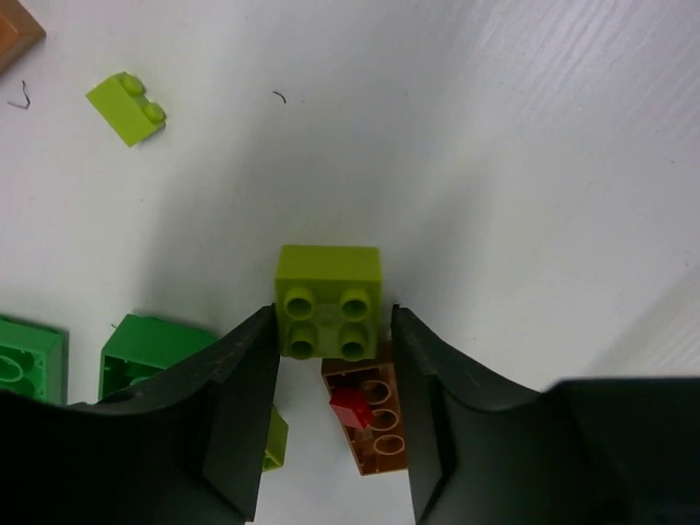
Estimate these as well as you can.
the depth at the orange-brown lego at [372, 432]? 17.4 cm
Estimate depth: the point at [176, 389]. 7.8 cm
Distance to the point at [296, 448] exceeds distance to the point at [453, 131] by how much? 7.4 cm
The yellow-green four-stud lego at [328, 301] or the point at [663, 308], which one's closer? the yellow-green four-stud lego at [328, 301]
